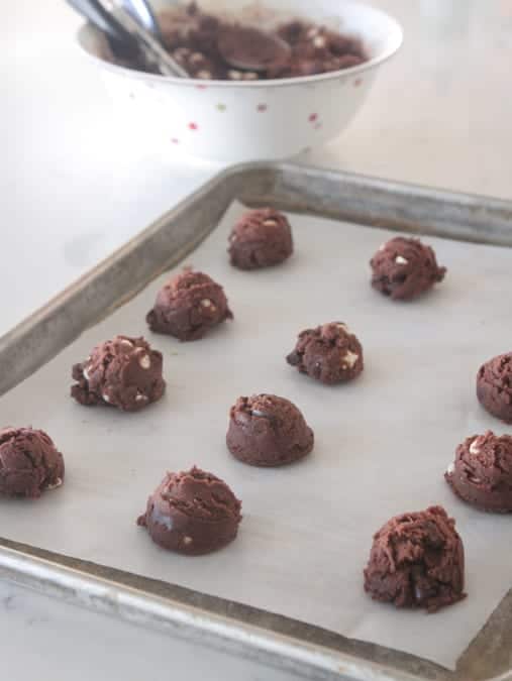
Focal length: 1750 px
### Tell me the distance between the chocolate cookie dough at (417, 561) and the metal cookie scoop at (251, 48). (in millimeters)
462

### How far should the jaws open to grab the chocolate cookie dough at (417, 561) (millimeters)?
43

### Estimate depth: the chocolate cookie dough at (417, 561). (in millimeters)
717

